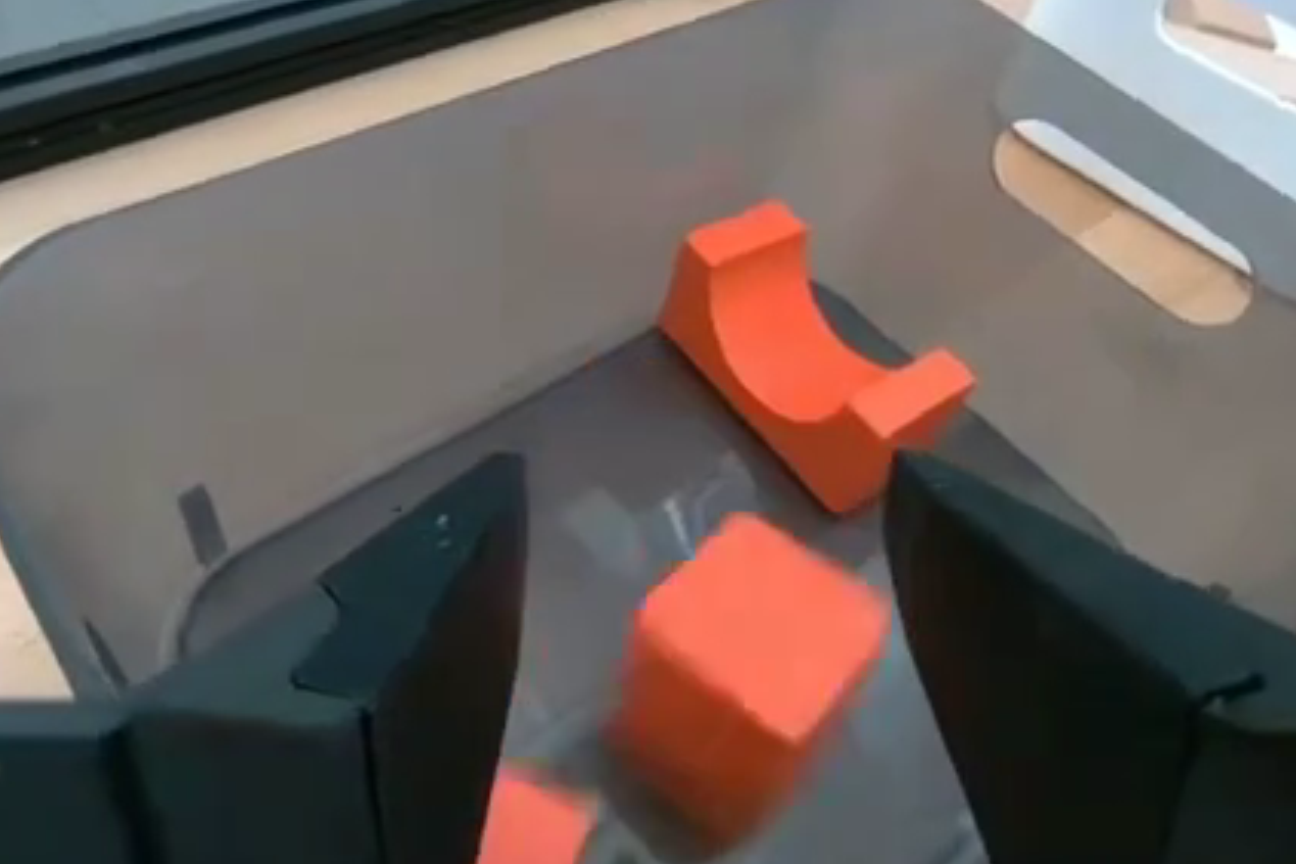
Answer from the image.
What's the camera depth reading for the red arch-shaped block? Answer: Close to 21.5 cm.
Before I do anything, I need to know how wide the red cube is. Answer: Approximately 3.1 cm.
